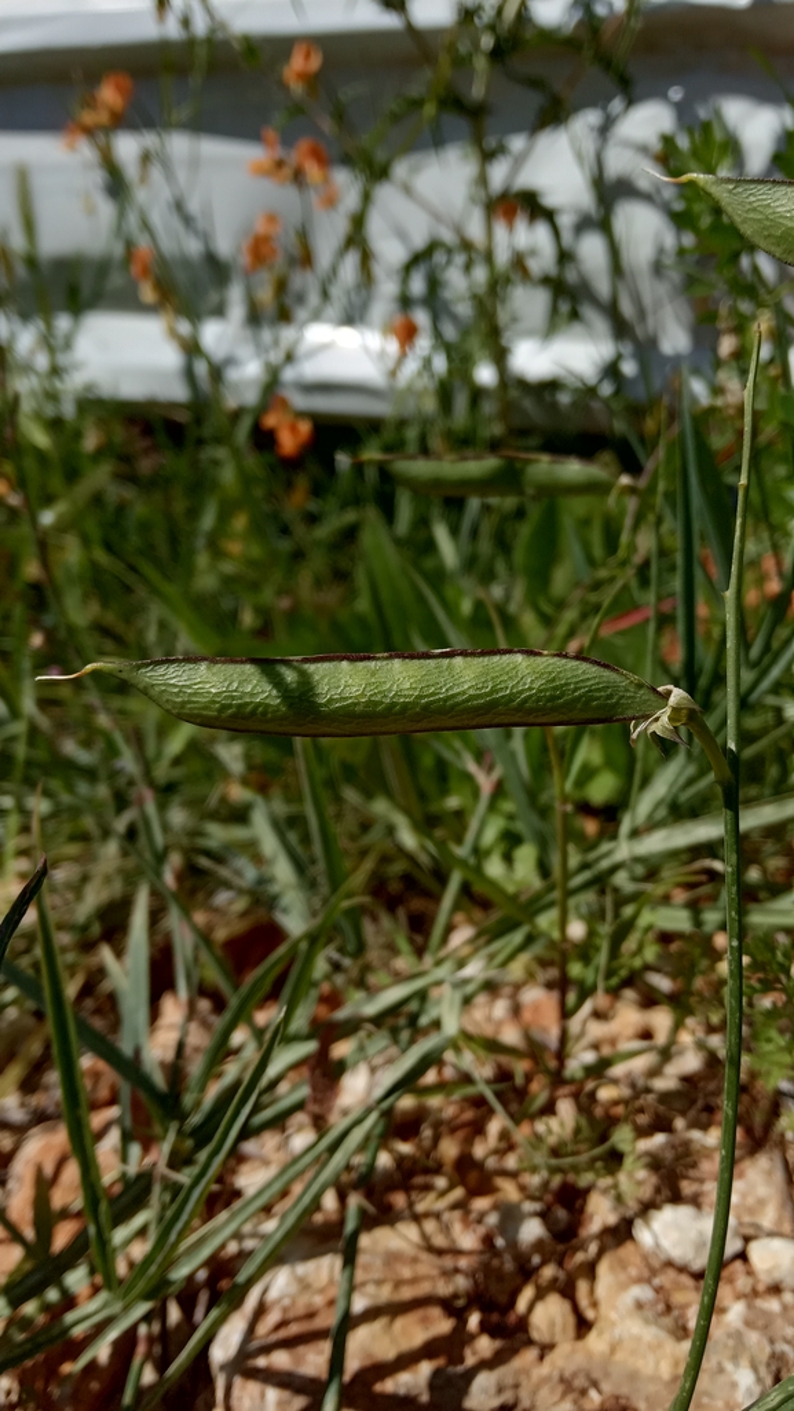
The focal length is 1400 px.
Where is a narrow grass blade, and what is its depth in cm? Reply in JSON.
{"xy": [73, 1098], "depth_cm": 18.6}
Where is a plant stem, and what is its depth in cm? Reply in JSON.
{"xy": [562, 880], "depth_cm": 20.0}
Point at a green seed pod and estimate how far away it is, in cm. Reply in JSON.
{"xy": [387, 692], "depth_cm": 13.9}
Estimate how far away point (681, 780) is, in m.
0.22
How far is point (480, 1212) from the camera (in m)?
0.20
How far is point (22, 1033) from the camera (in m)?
0.26
